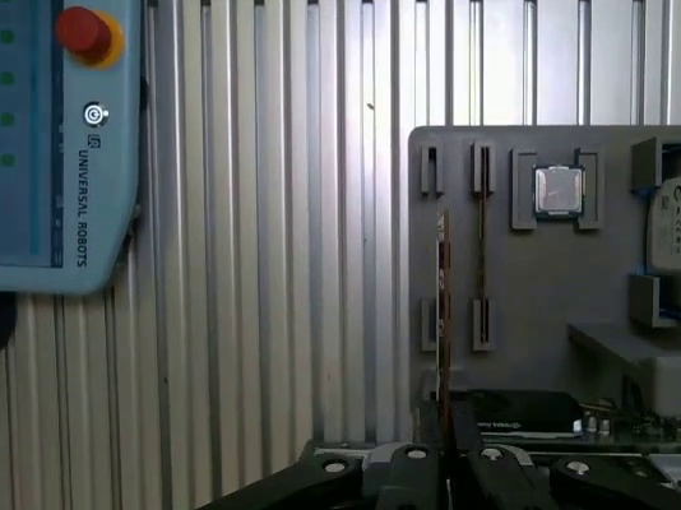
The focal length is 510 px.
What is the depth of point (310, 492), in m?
0.098
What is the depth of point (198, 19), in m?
0.368
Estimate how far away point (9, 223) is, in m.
0.347
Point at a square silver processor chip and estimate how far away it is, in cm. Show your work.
Position in the image: (560, 184)
Opposite edges: (559, 166), (559, 216)
Apparent span = 216 - 166 = 50 px
Physical span ≈ 3.5 cm
Depth = focal length · physical span / apparent span = 510 · 3.5 / 50 = 35.7 cm
